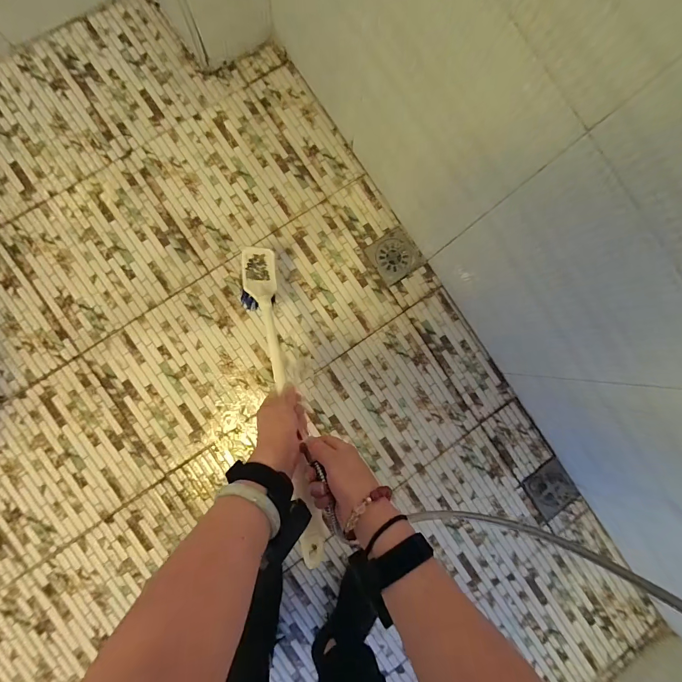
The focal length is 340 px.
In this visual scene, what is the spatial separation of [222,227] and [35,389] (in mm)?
498

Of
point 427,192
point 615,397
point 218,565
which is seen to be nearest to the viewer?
point 218,565

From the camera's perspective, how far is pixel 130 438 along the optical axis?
70.1 cm

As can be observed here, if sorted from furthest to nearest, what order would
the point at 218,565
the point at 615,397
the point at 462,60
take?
the point at 615,397
the point at 462,60
the point at 218,565

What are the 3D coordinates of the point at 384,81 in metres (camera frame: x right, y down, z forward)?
(0.069, -0.408, 0.539)

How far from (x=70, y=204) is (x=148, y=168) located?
17.8 cm

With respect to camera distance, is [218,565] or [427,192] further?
[427,192]

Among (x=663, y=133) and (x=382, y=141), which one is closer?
(x=663, y=133)

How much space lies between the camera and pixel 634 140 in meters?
0.297

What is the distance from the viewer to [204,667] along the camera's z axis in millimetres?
223

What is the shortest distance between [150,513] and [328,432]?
1.279 feet

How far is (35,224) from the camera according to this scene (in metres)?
0.718

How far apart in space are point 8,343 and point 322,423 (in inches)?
25.76

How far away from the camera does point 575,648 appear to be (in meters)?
0.759

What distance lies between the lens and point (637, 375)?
43.8 cm

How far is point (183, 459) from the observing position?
0.706 m

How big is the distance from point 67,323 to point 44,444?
0.245 m

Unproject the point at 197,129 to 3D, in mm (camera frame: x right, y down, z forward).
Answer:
(-315, -465, 752)

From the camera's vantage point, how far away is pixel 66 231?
2.368ft

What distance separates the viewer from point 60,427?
0.696 metres

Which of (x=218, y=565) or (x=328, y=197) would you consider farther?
(x=328, y=197)

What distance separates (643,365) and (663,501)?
0.287 metres

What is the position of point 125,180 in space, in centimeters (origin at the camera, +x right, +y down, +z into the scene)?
(-46.0, -34.3, 73.3)
